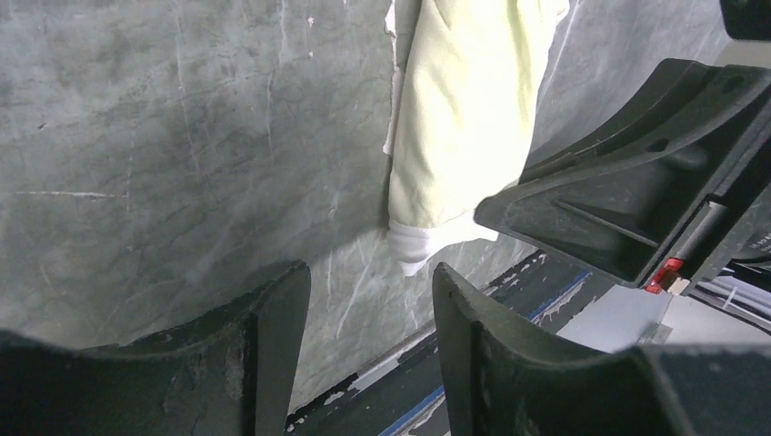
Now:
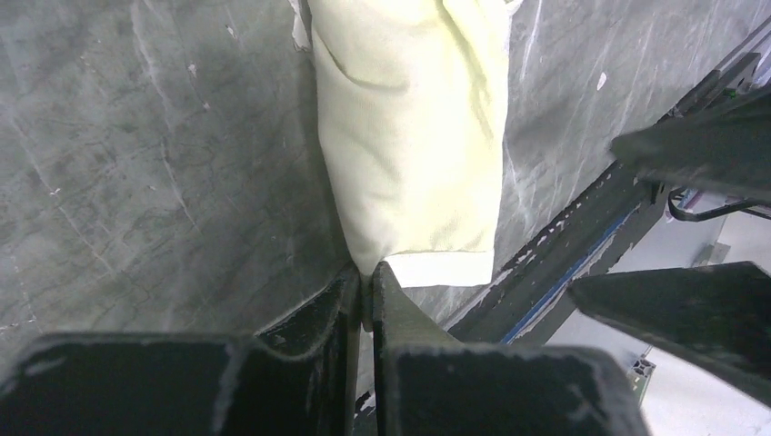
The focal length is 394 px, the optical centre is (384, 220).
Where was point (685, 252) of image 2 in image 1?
[635, 324]
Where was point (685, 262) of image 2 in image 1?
[634, 334]
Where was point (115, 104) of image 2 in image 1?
[249, 29]
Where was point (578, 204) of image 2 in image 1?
hidden
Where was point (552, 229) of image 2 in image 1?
[535, 259]
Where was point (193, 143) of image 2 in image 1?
[292, 82]
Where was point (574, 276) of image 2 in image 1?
[545, 312]
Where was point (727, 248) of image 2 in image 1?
[669, 330]
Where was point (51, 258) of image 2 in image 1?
[159, 143]
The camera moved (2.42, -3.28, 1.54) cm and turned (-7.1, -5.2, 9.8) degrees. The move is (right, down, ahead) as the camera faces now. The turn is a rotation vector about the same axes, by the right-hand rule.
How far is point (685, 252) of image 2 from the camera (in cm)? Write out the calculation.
In image 1: (635, 324)
Lens distortion: small
With the camera's turn undone = (635, 324) rotated by (7.1, 5.2, -9.8) degrees = (694, 230)
Shift in y = 230 - 252 = -22 px
Pixels from centre = 230 - 220 = 10 px
Depth = (focal length · move down - pixels from centre · move ahead) / shift = (394 · (-3.28) - 10 · 1.54) / (-22) = (-1292.32 - 15.4) / (-22) = -1307.72 / (-22) = 59.4 cm
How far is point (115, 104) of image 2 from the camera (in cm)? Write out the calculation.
In image 1: (249, 29)
Lens distortion: small
With the camera's turn undone = (249, 29) rotated by (7.1, 5.2, -9.8) degrees = (245, -3)
Shift in x = 245 - 115 = 130 px
Pixels from centre = 245 - 384 = -139 px
Depth = (focal length · move right - pixels from centre · move ahead) / shift = (394 · 2.42 - (-139) · 1.54) / 130 = (953.48 - (-214.06)) / 130 = 1167.54 / 130 = 9.0 cm
